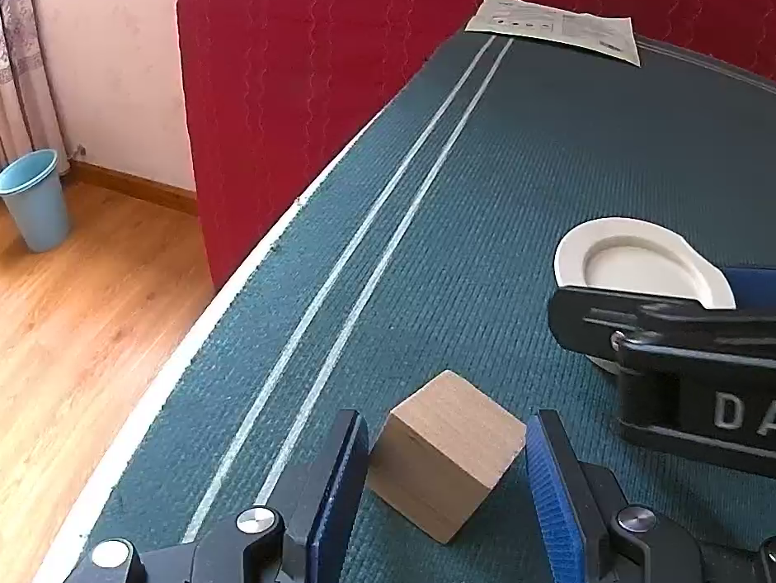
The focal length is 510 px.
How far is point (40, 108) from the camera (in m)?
1.151
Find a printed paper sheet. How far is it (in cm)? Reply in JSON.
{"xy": [557, 26], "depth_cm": 38.6}
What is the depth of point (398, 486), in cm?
12.0
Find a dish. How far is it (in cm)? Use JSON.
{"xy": [639, 264], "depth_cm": 16.9}
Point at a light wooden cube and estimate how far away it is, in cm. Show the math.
Position in the image: (449, 466)
Edge pixels: (389, 414), (492, 491)
Apparent span = √((492 − 389)² + (491 − 414)²) = 129 px
Physical span ≈ 3.0 cm
Depth = focal length × physical span ÷ apparent span = 510 × 3.0 ÷ 129 = 11.9 cm
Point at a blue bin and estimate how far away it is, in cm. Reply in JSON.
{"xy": [33, 198], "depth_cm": 103.1}
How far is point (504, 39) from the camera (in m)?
0.367
